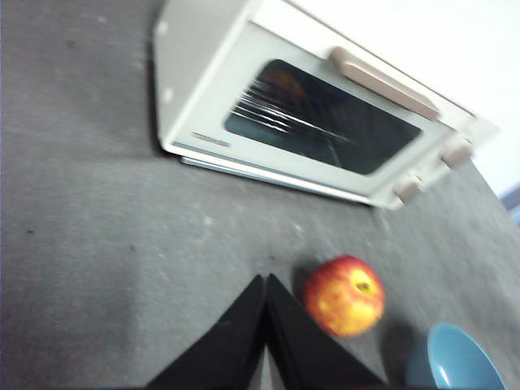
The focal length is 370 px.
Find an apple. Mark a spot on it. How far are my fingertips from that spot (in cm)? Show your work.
Where the fingertips would meet: pixel (269, 284), depth ≈ 12.3 cm
Apple: pixel (345, 295), depth ≈ 34.0 cm
Forward = object depth − fingertip depth = 34.0 − 12.3 = 21.7 cm
Right of the fingertips ≈ 7.2 cm
Down from the fingertips ≈ 6.2 cm
Distance = √(forward² + right² + down²) = √(21.7² + 7.2² + 6.2²) = 23.7 cm
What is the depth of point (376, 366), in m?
0.391
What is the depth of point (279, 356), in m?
0.086
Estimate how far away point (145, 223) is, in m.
0.331
